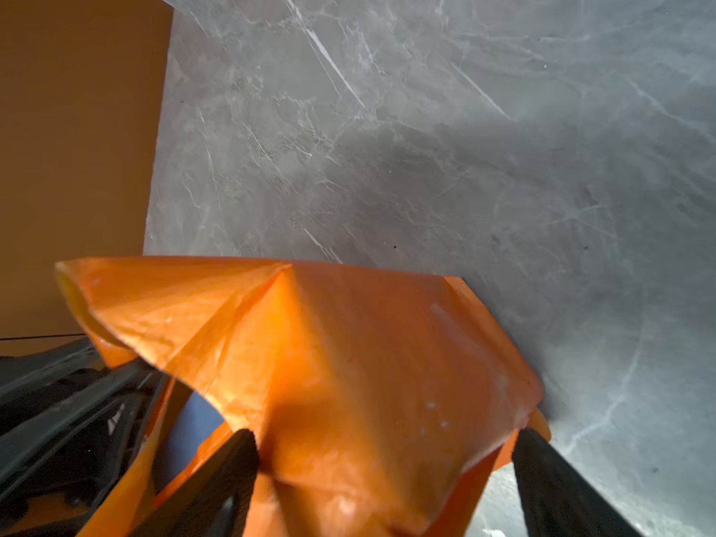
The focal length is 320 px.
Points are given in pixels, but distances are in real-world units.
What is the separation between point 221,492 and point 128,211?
0.672m

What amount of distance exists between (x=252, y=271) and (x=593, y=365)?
0.165 m

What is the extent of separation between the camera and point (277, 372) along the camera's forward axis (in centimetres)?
9.7

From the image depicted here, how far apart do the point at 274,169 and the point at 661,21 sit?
316mm

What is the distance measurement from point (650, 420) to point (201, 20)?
0.682 m

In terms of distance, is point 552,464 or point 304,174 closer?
point 552,464

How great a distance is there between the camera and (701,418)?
12.6 cm

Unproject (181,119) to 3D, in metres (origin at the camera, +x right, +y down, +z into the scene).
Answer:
(-0.279, -0.222, 0.534)

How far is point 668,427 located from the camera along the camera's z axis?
133mm

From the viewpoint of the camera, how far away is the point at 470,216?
20.2 cm

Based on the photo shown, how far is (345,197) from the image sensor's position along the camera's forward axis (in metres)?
0.278

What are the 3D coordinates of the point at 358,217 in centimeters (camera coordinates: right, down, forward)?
(0.1, -3.9, 26.6)

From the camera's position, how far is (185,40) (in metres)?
0.550

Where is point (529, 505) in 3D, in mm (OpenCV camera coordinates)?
(47, 60, 85)

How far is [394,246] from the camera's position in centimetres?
24.0

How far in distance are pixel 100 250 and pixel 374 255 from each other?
1.886 feet

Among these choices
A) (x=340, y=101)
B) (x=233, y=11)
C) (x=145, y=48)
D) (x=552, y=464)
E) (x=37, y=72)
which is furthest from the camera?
(x=145, y=48)

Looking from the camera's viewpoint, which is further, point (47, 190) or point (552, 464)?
point (47, 190)

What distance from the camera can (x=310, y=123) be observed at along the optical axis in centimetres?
31.8

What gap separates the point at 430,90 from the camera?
0.229 metres

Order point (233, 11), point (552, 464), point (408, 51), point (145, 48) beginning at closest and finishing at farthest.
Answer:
point (552, 464), point (408, 51), point (233, 11), point (145, 48)

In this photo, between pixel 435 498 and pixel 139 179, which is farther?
pixel 139 179

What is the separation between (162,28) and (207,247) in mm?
469
